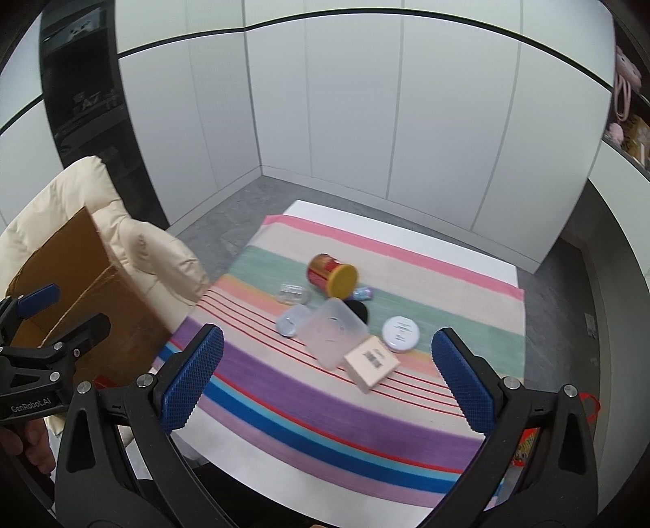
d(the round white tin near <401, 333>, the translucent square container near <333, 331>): 10.0 cm
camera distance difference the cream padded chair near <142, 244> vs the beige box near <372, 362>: 14.7 cm
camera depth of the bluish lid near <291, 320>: 36.2 cm
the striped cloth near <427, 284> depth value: 41.5 cm
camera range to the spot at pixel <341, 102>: 101.9 cm
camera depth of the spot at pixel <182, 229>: 125.8 cm
